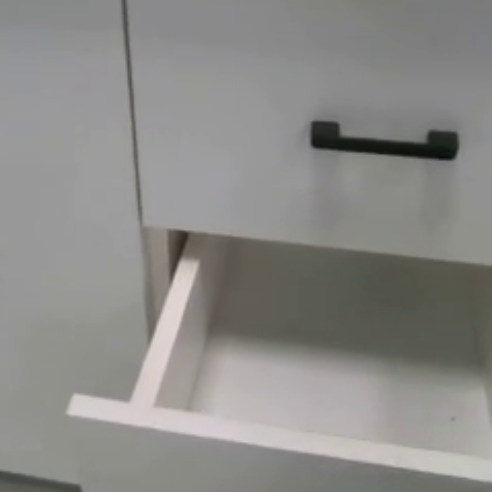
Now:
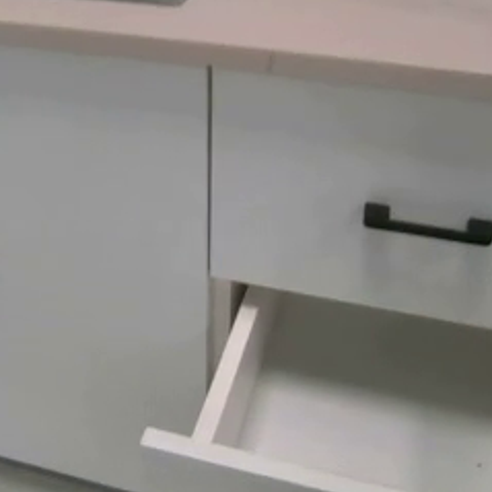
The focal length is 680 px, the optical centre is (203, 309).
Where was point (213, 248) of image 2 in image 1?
[142, 192]
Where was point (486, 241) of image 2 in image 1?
[449, 156]
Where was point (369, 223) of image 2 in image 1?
[317, 144]
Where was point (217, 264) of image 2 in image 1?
[149, 211]
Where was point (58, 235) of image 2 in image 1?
out of view
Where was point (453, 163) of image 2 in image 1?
[407, 64]
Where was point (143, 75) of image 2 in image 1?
out of view
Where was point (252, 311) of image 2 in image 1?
[192, 265]
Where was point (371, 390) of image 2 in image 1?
[331, 348]
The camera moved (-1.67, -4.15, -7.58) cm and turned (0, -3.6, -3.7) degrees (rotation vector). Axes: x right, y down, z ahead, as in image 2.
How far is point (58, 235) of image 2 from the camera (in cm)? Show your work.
Same point in image 1: out of view, so can't triangulate
Depth by eye ~ 66.8 cm
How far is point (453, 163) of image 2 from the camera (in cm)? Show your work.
Same point in image 1: (407, 64)
Lens distortion: small
Without the rotation = (407, 64) rotated by (0, 3.6, 3.7) degrees = (470, 74)
Parallax in y = 74 - 163 = -89 px
Pixels from centre = 74 - 309 = -235 px
Depth = (focal length * move down - pixels from centre * move ahead) / parallax = (680 * (-4.15) - (-235) * (-7.58)) / (-89) = (-2822 - 1781.3) / (-89) = -4603.3 / (-89) = 51.7 cm
